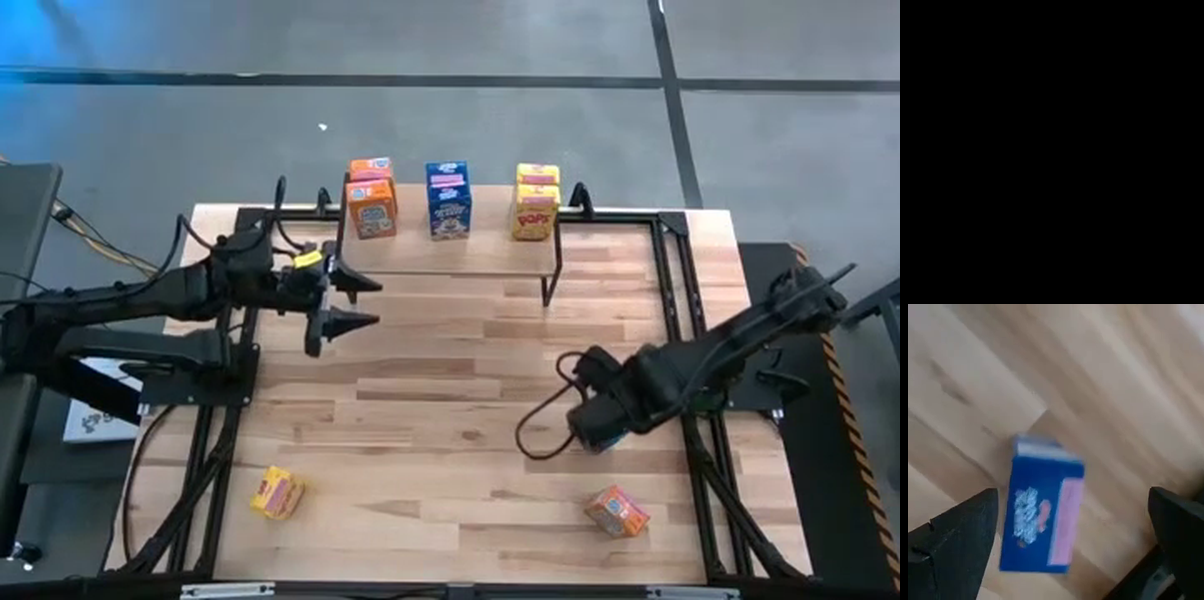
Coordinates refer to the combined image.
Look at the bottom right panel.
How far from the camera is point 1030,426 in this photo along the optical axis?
267mm

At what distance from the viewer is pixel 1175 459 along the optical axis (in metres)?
0.298

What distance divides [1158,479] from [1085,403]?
0.394ft

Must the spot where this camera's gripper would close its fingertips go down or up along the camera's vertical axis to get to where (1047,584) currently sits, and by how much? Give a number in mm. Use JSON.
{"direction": "down", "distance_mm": 132}

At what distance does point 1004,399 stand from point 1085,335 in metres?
0.100

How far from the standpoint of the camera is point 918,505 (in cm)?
26.2

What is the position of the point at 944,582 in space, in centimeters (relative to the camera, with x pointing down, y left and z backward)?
(3.2, 2.7, -6.4)

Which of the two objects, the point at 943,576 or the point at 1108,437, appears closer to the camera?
the point at 943,576

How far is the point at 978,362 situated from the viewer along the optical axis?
0.249 meters

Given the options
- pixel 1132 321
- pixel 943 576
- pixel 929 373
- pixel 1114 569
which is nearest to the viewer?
pixel 943 576

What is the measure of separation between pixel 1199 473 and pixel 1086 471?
0.436 feet

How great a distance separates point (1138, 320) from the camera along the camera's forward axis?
10.45 inches

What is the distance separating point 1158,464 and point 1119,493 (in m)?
0.053

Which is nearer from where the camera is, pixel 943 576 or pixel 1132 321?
pixel 943 576

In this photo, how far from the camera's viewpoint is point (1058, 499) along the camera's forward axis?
0.509 feet

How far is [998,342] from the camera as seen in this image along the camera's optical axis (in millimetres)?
249

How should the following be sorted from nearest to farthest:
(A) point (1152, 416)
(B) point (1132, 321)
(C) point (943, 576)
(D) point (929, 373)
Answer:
1. (C) point (943, 576)
2. (D) point (929, 373)
3. (B) point (1132, 321)
4. (A) point (1152, 416)

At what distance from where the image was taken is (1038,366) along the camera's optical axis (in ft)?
0.847

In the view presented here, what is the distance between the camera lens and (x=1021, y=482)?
15.2cm

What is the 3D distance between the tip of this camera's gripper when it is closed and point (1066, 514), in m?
0.051

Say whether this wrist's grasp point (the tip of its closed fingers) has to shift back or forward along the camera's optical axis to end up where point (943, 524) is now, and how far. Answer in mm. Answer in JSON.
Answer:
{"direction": "back", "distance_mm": 36}

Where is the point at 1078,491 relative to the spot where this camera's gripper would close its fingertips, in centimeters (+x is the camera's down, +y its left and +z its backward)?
(0.5, -0.5, -4.9)

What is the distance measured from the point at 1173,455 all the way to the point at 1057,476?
19.3 cm

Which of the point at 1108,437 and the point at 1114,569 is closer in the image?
the point at 1108,437

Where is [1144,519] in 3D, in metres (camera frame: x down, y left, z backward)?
(0.076, -0.101, -0.305)

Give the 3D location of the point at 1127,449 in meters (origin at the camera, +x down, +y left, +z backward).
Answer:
(-0.003, -0.076, -0.287)

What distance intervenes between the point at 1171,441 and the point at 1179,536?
9.05 inches
